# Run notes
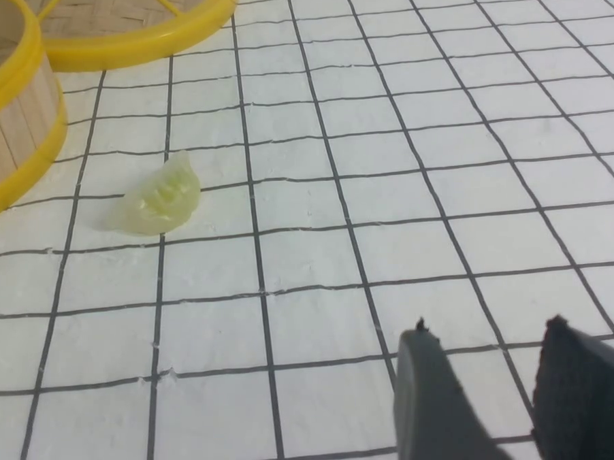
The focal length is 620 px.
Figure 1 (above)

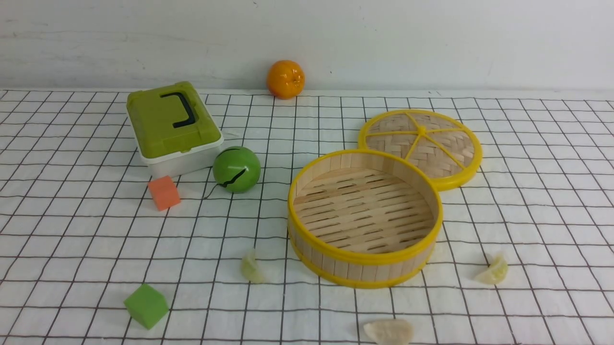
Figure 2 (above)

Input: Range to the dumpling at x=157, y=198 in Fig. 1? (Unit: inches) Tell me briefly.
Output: 12.5 in.
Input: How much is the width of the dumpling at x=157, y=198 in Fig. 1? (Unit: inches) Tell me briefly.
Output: It's about 1.9 in across.
